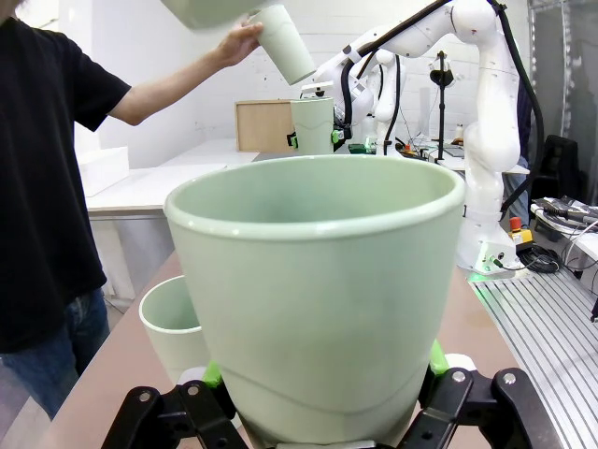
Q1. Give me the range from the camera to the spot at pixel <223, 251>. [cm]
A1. 6.3 cm.

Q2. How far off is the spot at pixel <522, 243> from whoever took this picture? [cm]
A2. 91.0 cm.

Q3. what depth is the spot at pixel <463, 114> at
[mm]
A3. 3050 mm.

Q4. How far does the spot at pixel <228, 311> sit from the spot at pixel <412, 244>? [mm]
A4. 41 mm.

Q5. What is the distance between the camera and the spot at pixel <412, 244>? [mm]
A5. 63 mm.

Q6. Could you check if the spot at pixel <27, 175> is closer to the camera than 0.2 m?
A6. No.

